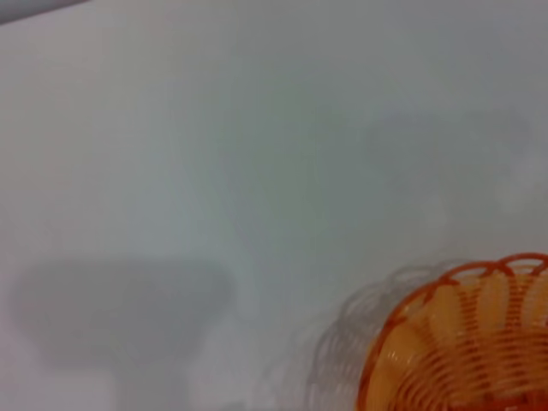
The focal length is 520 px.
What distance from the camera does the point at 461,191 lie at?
321mm

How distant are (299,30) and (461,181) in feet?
0.47

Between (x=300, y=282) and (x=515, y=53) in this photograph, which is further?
(x=515, y=53)

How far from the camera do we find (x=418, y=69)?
0.35 m

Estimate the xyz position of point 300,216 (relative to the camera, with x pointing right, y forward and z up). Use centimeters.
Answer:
(1.8, 29.7, -0.5)

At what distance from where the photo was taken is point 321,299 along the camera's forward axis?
0.918 ft

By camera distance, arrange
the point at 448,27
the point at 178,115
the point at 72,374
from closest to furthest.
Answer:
the point at 72,374 < the point at 178,115 < the point at 448,27

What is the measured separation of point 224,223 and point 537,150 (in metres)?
0.21

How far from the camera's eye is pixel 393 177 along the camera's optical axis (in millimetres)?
317

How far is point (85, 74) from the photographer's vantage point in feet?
1.01

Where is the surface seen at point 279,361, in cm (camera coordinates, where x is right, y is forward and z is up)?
(0.6, 26.3, -7.7)

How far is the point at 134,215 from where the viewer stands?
0.921ft

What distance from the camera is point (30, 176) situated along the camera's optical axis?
27.9 centimetres

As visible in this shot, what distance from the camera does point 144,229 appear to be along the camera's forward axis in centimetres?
27.8

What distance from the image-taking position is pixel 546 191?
331mm

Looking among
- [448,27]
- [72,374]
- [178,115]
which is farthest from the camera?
[448,27]

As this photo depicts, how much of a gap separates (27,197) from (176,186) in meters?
0.08

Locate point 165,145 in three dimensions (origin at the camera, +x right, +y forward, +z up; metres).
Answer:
(-0.059, 0.301, 0.036)

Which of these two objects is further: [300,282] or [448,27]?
[448,27]

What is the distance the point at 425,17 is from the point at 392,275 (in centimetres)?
19.6

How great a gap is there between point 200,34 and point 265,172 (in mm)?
105

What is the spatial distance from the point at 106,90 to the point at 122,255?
103mm
